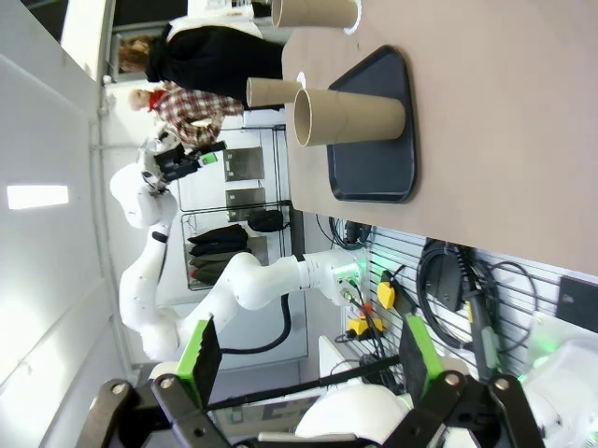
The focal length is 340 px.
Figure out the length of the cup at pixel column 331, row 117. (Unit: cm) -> 17.2 cm.
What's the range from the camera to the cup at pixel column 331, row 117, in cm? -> 44.1 cm.
